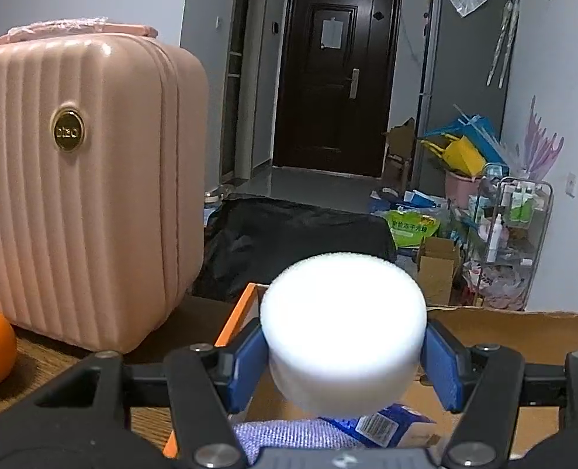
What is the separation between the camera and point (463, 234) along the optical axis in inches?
83.08

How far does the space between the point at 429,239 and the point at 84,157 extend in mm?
2063

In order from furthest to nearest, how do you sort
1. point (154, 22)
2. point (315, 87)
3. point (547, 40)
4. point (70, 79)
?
point (315, 87), point (154, 22), point (547, 40), point (70, 79)

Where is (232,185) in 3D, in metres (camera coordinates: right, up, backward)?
(-0.495, 0.426, -3.807)

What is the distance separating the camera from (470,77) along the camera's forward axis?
2489 mm

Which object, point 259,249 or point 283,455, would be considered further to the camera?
point 259,249

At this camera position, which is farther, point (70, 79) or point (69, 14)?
point (69, 14)

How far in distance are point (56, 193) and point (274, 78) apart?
442.9cm

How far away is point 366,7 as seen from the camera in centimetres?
404.7

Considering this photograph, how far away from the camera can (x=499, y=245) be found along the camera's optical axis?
1.766 meters

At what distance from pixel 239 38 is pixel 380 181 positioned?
6.772ft

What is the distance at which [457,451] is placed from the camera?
5.9cm

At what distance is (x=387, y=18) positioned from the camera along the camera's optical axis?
404.4cm

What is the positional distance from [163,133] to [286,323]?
7.76 inches

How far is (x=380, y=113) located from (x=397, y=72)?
475mm

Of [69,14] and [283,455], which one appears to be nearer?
[283,455]

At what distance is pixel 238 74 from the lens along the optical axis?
369.7 centimetres

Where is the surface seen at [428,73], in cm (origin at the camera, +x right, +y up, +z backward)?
(86.1, 102.3, -253.5)

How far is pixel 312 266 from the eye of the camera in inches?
6.28

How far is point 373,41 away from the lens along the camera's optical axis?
415.4 centimetres

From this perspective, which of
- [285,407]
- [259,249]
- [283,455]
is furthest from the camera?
[259,249]

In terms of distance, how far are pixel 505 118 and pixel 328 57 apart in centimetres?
237.9

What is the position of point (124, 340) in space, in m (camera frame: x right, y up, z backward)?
(-0.121, -0.077, -0.298)
